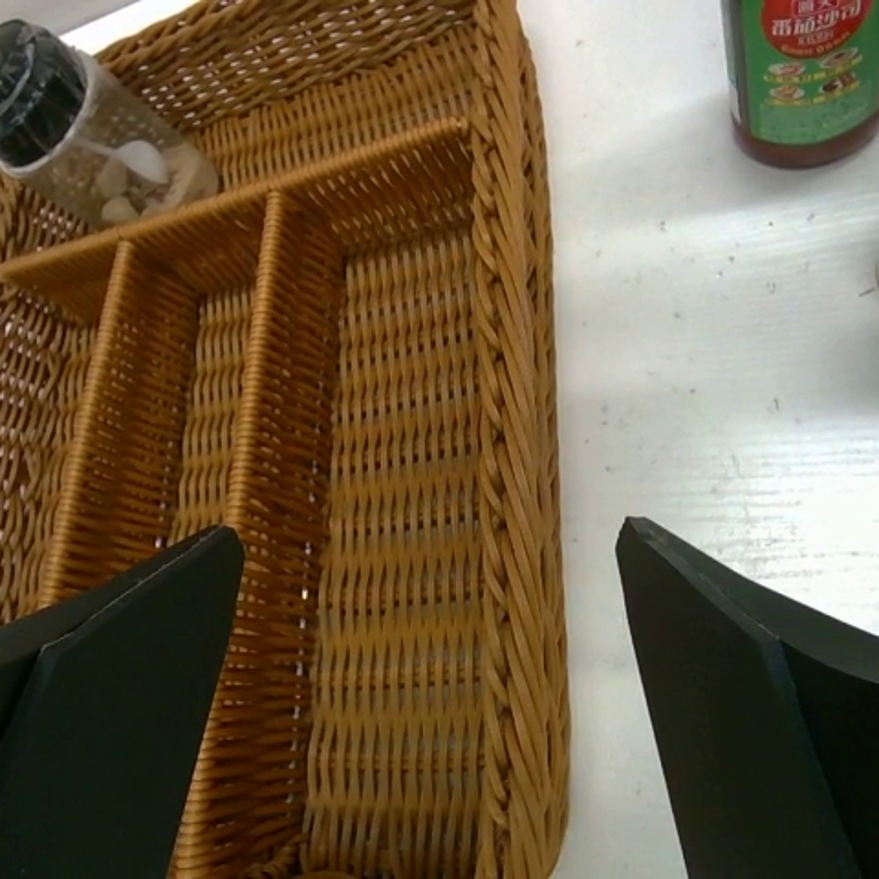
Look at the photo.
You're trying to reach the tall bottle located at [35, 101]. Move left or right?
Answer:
Left.
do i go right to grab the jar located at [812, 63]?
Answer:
Yes.
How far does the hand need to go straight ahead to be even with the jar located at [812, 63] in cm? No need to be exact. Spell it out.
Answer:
Fifteen centimetres.
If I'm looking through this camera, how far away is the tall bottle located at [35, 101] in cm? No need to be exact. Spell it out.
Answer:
Thirty centimetres.
